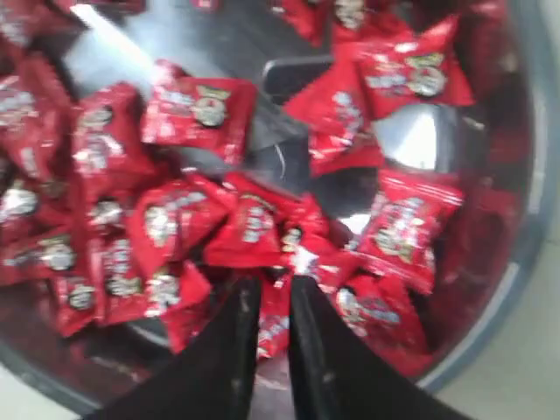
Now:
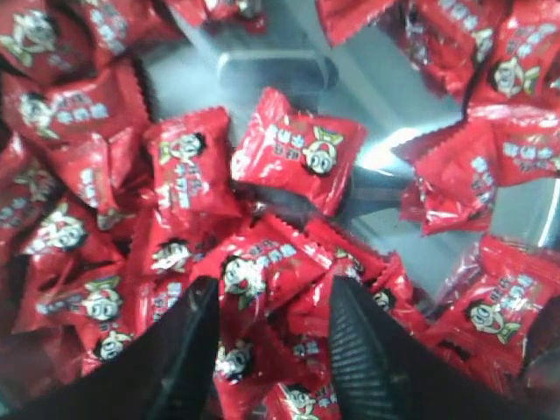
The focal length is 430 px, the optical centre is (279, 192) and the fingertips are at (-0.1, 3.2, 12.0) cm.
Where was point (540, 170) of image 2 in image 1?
[399, 96]
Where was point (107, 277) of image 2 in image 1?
[57, 235]
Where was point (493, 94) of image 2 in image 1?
[344, 32]
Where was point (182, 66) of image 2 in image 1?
[89, 50]
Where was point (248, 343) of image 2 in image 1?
[174, 277]
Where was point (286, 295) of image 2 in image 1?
[199, 233]
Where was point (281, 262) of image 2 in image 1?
[190, 205]
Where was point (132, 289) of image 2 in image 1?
[83, 244]
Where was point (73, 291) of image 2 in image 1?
[31, 247]
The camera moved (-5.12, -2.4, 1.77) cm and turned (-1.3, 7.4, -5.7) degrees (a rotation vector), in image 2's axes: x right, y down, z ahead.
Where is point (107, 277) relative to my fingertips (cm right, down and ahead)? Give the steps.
In image 1: (57, 235)
Lens distortion: small
With the camera's turn undone = (57, 235) rotated by (1.3, -7.4, 5.7) degrees = (-21, 201)
Shift in x = -21 - 107 = -128 px
Pixels from centre = -21 - 279 = -300 px
Depth = (focal length * move right - pixels from centre * move ahead) / shift = (430 * (-5.12) - (-300) * 1.77) / (-128) = (-2201.6 - (-531)) / (-128) = -1670.6 / (-128) = 13.1 cm
Right of the camera = (x - centre x) * depth / focal length = (107 - 279) * 13.1 / 430 = -5.2 cm
Down from the camera = (y - centre y) * depth / focal length = (277 - 192) * 13.1 / 430 = 2.6 cm
From the fingertips = (right, down, depth) - fingertips = (-5.2, 2.6, 13.1) - (-0.1, 3.2, 12.0) = (-5.1, -0.6, 1.1) cm
Would the fingertips close on that exact spot? no
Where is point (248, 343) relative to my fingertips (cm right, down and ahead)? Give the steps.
In image 1: (174, 277)
Lens distortion: small
With the camera's turn undone = (174, 277) rotated by (1.3, -7.4, 5.7) degrees = (106, 256)
Shift in x = 106 - 248 = -142 px
Pixels from centre = 106 - 279 = -173 px
Depth = (focal length * move right - pixels from centre * move ahead) / shift = (430 * (-5.12) - (-173) * 1.77) / (-142) = (-2201.6 - (-306.21)) / (-142) = -1895.39 / (-142) = 13.3 cm
Right of the camera = (x - centre x) * depth / focal length = (248 - 279) * 13.3 / 430 = -1.0 cm
Down from the camera = (y - centre y) * depth / focal length = (343 - 192) * 13.3 / 430 = 4.7 cm
From the fingertips = (right, down, depth) - fingertips = (-1.0, 4.7, 13.3) - (-0.1, 3.2, 12.0) = (-0.9, 1.5, 1.3) cm
Would the fingertips close on that exact spot? no
